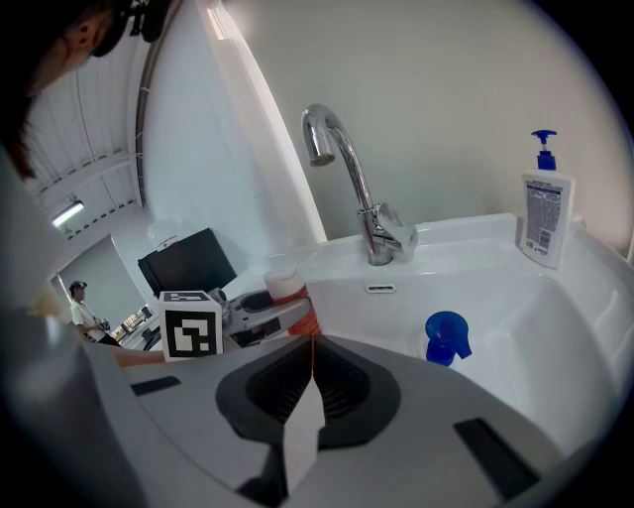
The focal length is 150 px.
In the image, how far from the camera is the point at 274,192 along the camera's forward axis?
0.410 metres

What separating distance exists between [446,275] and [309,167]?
0.474m

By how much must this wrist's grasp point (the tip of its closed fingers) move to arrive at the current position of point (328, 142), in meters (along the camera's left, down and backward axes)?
(-0.017, -0.152, -0.003)

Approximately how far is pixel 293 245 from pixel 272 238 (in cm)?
8.2

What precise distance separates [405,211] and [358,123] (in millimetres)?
281

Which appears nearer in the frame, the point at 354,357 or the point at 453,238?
the point at 354,357

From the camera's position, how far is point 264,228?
481 mm

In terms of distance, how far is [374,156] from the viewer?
1.142 feet

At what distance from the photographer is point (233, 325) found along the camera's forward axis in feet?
0.511

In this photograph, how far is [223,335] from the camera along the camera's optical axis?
141 millimetres

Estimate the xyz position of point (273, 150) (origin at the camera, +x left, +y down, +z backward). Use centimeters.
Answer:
(13.4, -34.2, -40.8)

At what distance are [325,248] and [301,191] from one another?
24.7 centimetres

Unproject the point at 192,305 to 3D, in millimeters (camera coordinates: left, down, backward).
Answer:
(122, 47, -121)

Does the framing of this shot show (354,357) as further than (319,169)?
No

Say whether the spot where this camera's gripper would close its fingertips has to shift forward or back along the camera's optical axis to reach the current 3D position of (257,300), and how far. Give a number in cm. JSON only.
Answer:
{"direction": "forward", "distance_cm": 13.5}

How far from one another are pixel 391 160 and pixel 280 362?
18.35 inches

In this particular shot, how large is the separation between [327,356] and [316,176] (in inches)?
19.60

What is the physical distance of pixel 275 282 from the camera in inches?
7.99

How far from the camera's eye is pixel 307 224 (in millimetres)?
514

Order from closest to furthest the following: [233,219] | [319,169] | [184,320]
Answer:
1. [184,320]
2. [319,169]
3. [233,219]

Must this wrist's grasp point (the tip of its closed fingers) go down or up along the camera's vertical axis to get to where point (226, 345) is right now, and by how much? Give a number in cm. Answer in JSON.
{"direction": "down", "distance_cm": 4.8}

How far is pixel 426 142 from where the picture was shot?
268mm

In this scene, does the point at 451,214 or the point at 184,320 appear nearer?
the point at 184,320

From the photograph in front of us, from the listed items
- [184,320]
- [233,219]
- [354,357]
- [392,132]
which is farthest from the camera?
[233,219]

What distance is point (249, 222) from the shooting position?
1.655 ft

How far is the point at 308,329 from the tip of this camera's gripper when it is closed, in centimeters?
13.8

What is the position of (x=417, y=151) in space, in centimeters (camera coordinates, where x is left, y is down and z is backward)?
(-25.7, -27.0, -29.0)
